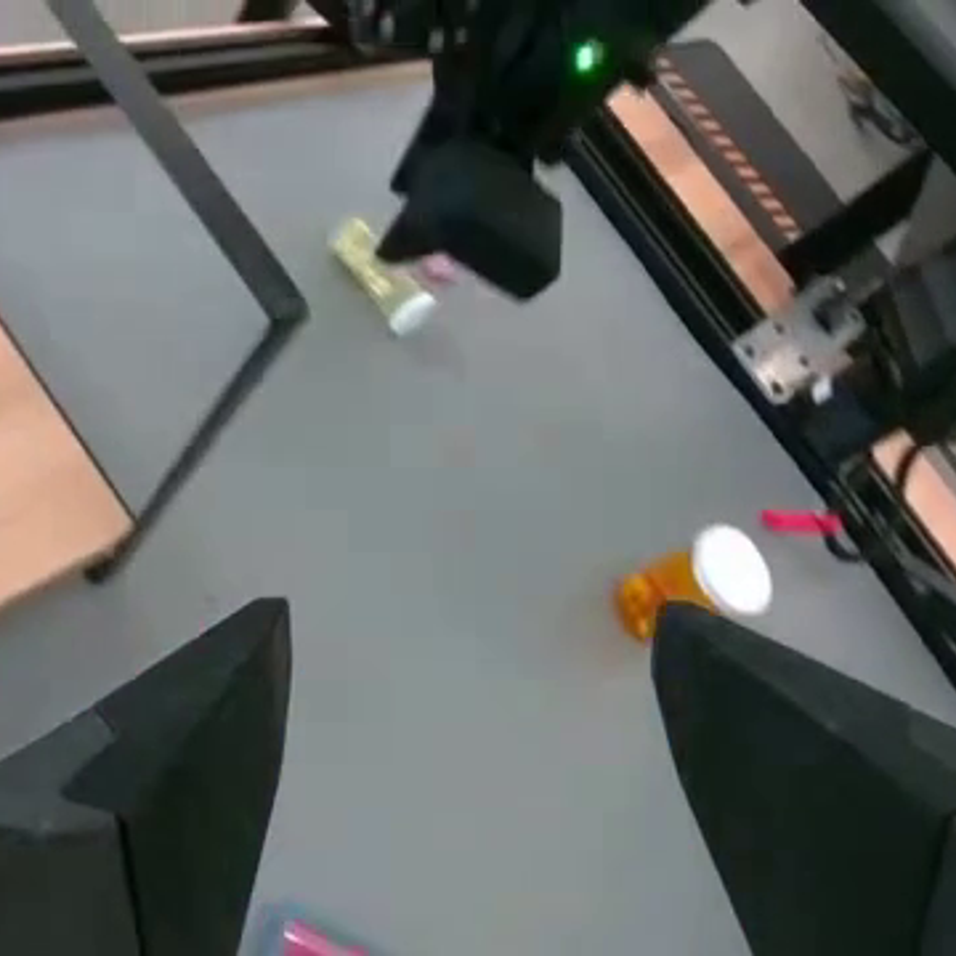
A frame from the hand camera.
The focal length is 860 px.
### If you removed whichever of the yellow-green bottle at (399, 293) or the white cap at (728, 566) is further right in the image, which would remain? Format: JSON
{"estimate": "the yellow-green bottle"}

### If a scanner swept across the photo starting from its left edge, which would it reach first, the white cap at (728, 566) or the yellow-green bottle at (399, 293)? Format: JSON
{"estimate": "the yellow-green bottle"}

